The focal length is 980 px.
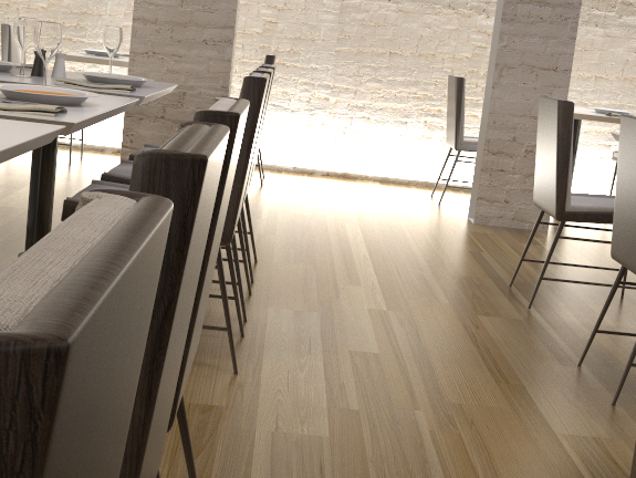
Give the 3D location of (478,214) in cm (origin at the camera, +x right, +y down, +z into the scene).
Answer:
(103, -16, 624)

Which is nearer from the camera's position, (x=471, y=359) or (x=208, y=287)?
(x=208, y=287)

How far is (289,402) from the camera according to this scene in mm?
2848

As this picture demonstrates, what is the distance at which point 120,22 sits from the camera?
7.40 m

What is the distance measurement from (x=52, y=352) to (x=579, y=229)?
21.0 ft

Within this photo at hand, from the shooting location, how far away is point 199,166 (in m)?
0.95

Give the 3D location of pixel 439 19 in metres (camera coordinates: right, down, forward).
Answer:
(0.94, -1.69, 7.45)

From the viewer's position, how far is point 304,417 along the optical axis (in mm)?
2747

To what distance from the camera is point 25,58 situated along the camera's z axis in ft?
22.9

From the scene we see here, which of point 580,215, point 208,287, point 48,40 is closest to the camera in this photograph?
point 208,287

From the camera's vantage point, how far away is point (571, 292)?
15.2ft

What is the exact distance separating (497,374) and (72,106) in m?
1.62

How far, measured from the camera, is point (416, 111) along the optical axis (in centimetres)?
758

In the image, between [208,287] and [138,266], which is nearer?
[138,266]

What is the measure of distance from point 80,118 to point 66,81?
115 cm

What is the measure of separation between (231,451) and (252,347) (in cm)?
84

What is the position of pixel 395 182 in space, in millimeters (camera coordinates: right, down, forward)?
(610, -450, 7693)

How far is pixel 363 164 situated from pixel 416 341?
4196 millimetres

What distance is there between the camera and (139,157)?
932mm

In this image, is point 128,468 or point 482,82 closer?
point 128,468

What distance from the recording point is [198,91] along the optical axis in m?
6.05

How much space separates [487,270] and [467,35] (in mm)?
3113

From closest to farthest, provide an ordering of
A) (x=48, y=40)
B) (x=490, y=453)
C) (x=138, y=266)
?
1. (x=138, y=266)
2. (x=490, y=453)
3. (x=48, y=40)
